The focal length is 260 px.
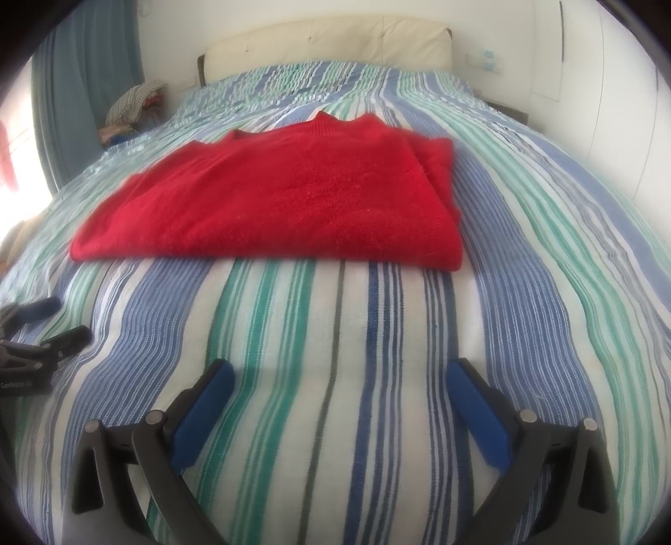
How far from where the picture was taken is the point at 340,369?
0.323 feet

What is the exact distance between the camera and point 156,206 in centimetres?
16.3

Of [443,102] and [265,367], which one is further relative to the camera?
[443,102]

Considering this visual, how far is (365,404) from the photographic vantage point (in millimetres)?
89

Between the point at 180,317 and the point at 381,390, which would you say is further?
the point at 180,317

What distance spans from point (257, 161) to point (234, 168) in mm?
20

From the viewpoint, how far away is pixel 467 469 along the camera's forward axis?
0.067m

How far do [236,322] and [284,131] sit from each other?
0.262 meters

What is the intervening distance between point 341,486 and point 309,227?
0.401ft

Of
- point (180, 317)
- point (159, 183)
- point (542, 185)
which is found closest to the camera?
point (180, 317)

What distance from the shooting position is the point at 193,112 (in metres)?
1.061

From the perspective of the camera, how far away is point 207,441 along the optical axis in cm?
8.1

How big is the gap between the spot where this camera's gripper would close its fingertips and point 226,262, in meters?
0.086

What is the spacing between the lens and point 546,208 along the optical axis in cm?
15.7

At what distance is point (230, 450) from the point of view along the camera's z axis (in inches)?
3.09

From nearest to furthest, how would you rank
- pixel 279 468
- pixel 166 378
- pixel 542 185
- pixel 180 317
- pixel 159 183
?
pixel 279 468
pixel 166 378
pixel 180 317
pixel 542 185
pixel 159 183

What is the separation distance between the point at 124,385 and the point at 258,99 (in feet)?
4.069

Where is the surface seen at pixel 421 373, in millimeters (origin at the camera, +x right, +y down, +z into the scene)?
(33, 33, 95)

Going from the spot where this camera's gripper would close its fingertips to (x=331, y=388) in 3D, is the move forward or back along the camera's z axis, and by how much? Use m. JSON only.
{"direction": "back", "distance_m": 0.035}

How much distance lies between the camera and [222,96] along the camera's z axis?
1058 mm

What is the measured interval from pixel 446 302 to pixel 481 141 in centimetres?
27.2

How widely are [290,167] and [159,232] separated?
0.349 ft

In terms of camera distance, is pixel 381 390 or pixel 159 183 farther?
pixel 159 183

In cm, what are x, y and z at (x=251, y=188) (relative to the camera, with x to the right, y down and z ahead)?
(-5.9, -6.9, 16.2)

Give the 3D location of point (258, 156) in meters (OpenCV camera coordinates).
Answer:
(-0.065, -0.109, 0.187)

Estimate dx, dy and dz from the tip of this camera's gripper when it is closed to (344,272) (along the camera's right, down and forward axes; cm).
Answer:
(0.2, -4.5, 0.3)

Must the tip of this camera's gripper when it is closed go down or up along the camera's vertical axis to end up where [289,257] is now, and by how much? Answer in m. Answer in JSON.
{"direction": "up", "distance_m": 0.054}
